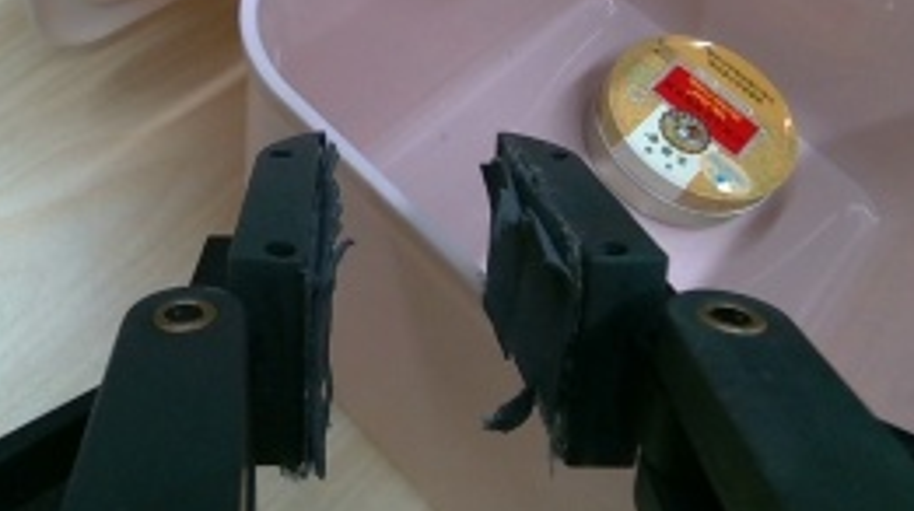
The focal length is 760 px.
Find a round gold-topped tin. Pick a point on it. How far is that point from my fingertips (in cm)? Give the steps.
Where the fingertips would meet: at (411, 211), depth ≈ 11.4 cm
Round gold-topped tin: at (688, 131), depth ≈ 26.2 cm
Forward = object depth − fingertip depth = 26.2 − 11.4 = 14.8 cm
Right of the fingertips ≈ 10.8 cm
Down from the fingertips ≈ -1.8 cm
Total distance = √(forward² + right² + down²) = √(14.8² + 10.8² + (-1.8)²) = 18.4 cm
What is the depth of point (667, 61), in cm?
27.7
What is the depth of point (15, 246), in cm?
23.4
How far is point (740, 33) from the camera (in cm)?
29.2
